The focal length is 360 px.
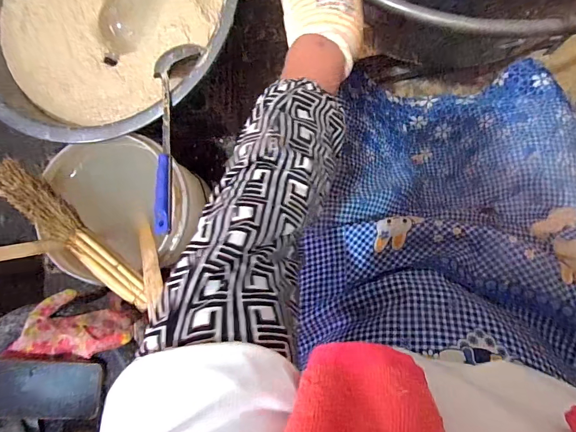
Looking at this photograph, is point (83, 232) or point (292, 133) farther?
point (83, 232)

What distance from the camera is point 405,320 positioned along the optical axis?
0.333m

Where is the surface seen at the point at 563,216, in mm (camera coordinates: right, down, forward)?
(306, 1, 393)

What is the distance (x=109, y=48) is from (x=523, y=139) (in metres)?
0.704

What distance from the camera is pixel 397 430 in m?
0.152

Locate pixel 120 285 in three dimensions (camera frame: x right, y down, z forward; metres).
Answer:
(-0.254, 0.106, 0.562)

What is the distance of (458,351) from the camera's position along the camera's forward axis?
307 mm

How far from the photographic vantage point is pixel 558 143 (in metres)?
0.423

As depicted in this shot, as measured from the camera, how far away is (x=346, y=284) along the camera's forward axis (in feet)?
1.297

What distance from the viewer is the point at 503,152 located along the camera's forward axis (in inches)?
17.50

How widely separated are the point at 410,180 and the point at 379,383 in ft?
1.123

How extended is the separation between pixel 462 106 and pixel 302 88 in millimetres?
327

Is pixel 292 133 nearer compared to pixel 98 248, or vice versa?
pixel 292 133

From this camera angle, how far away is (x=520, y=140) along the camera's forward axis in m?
0.436

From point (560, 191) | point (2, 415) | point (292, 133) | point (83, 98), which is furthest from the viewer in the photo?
point (83, 98)

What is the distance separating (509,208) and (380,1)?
0.290 meters

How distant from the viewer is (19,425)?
0.519 meters

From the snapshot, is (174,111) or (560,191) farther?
(174,111)

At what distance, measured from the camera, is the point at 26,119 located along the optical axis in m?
0.657

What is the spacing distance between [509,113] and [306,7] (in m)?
0.299

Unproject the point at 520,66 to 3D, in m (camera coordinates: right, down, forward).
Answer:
(0.336, -0.216, 0.511)

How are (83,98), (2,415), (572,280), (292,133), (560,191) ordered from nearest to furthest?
1. (292,133)
2. (572,280)
3. (560,191)
4. (2,415)
5. (83,98)

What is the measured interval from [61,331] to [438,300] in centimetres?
49.5
